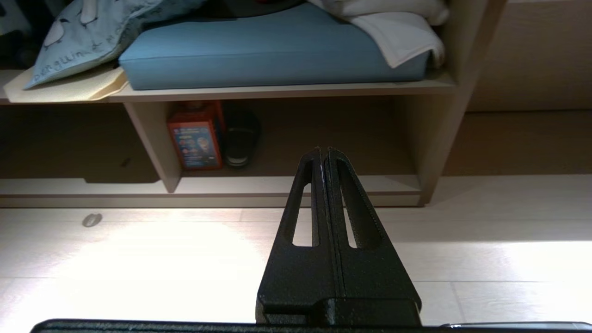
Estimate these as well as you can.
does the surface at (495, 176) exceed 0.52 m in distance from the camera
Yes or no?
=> yes
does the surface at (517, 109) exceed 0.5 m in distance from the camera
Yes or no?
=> yes
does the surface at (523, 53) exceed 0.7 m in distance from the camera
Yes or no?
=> yes
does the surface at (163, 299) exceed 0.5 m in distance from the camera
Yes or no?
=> yes
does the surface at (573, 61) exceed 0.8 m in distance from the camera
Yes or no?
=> yes
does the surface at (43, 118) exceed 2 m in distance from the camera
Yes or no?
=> no
